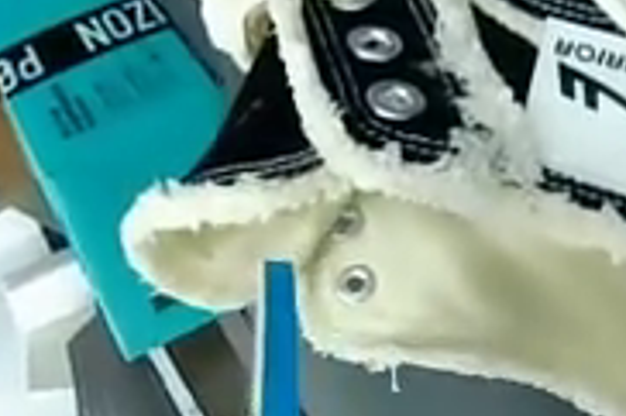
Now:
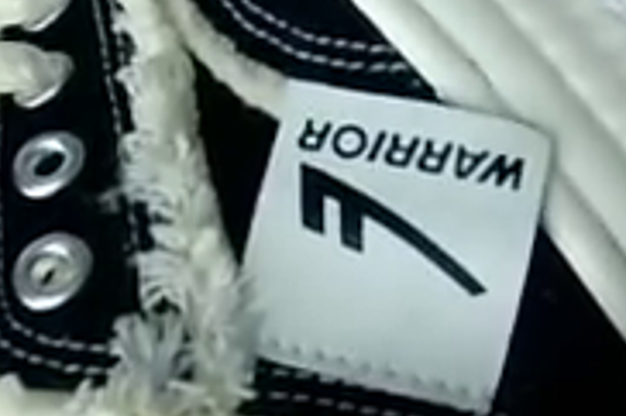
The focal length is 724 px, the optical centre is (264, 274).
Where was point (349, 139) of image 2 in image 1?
[584, 51]
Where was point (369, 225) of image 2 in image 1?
[601, 97]
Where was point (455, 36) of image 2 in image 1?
out of view
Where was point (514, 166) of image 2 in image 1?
out of view
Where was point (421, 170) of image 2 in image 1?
out of view
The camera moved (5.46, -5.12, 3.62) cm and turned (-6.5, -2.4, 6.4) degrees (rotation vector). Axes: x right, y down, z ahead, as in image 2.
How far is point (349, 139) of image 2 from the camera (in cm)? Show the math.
Same point in image 1: (584, 51)
Lens distortion: too large to triangulate
Estimated depth: about 8.9 cm
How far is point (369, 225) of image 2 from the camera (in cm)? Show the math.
Same point in image 1: (601, 97)
Lens distortion: too large to triangulate
Estimated depth: about 8.6 cm
